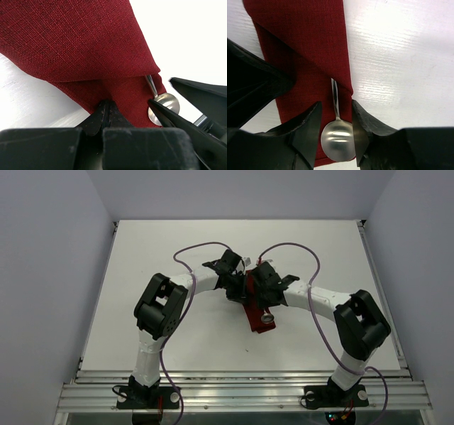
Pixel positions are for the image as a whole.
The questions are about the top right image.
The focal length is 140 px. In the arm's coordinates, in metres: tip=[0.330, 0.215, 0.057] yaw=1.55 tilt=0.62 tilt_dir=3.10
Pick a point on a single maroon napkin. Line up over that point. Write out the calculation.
Single maroon napkin: pixel (308, 42)
Spot straight below the gripper: (336, 99)
Gap right in the image ≈ -0.025 m
Gap up in the image ≈ 0.062 m
Image right, in the arm's axes = (cos(yaw), sin(yaw)) = (cos(1.55), sin(1.55)) = (0.021, 1.000)
Image up, in the arm's axes = (-sin(yaw), cos(yaw)) = (-1.000, 0.021)
Move = gap right × image right + gap up × image up = -0.025 × (0.021, 1.000) + 0.062 × (-1.000, 0.021) = (-0.063, -0.024) m
Goal = tip + move = (0.330, 0.215) + (-0.063, -0.024) = (0.267, 0.191) m
Length of the move = √((-0.063)² + (-0.024)²) = 0.067 m
Lined up to begin with (within 0.02 m)? 0.067 ≥ 0.02, so no
